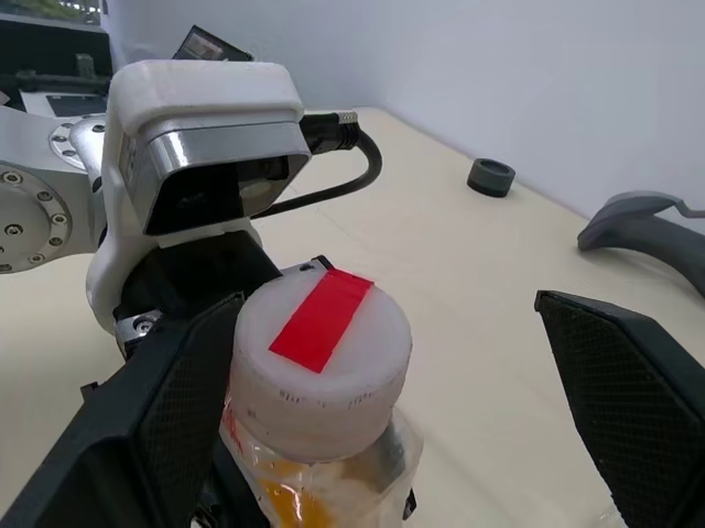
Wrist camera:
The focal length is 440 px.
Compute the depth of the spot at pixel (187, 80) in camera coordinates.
~0.100 m
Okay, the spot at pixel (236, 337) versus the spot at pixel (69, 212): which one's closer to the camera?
The spot at pixel (236, 337)
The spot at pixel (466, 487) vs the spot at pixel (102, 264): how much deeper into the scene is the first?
~0.115 m
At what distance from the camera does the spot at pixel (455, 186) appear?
~0.660 m
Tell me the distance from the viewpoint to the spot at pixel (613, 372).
~0.075 m
